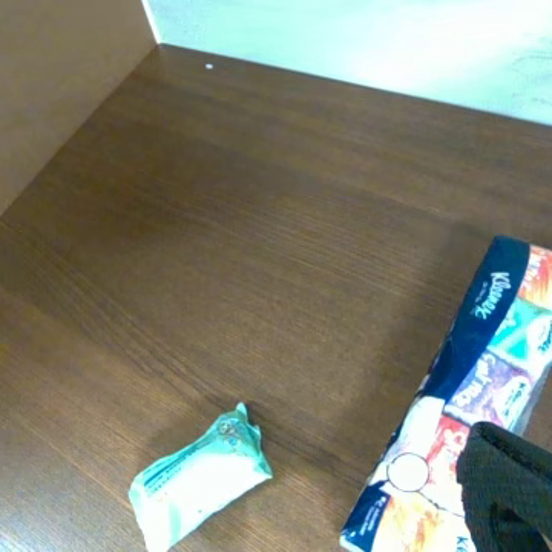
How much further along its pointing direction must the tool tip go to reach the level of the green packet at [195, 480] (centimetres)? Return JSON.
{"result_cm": 19.6}

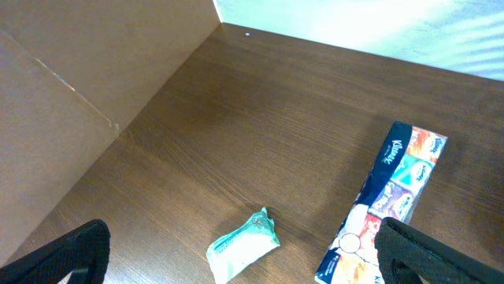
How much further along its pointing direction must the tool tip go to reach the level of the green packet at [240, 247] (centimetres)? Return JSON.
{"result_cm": 19.6}

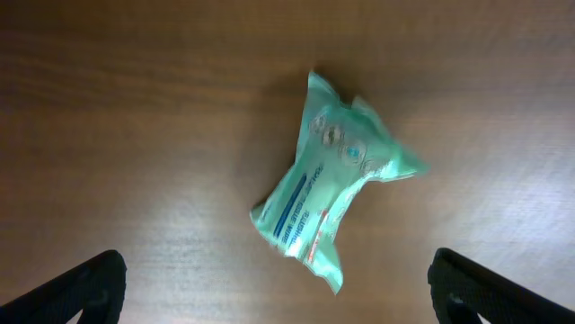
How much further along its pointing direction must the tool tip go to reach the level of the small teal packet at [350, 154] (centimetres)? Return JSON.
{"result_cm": 6.9}

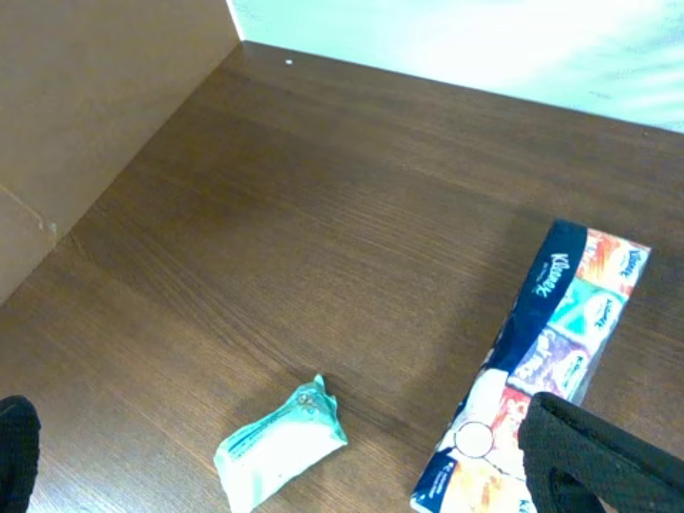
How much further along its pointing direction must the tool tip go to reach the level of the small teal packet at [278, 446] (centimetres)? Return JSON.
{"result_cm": 19.2}

